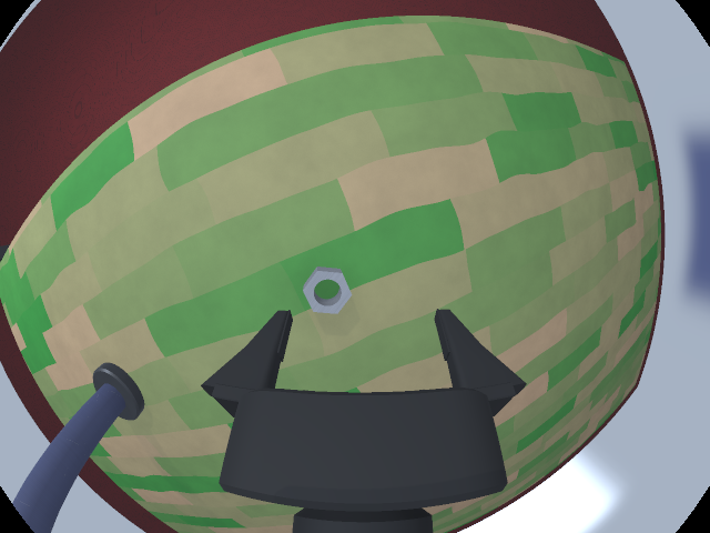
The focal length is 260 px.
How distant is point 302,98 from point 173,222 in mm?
177

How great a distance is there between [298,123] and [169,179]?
0.143 metres

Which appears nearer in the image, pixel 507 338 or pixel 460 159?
pixel 460 159

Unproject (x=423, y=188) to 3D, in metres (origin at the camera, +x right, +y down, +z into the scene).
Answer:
(0.068, -0.078, 0.245)

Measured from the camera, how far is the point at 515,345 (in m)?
0.305

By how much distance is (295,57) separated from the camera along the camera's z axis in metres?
0.200

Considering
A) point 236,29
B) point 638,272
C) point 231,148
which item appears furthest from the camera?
point 236,29

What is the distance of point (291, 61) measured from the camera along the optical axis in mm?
200

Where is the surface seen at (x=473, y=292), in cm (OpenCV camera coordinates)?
(13.6, 3.0, 27.6)

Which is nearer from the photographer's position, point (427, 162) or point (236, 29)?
point (427, 162)

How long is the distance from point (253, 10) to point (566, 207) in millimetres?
1629

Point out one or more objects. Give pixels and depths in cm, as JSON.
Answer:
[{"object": "nut", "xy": [326, 303], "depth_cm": 23.9}]

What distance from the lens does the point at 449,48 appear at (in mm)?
217

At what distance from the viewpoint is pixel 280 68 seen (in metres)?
0.200

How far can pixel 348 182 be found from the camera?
0.768 feet

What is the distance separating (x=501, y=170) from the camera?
0.835ft

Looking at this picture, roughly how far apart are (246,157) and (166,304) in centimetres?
17.7

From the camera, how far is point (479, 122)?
240 millimetres
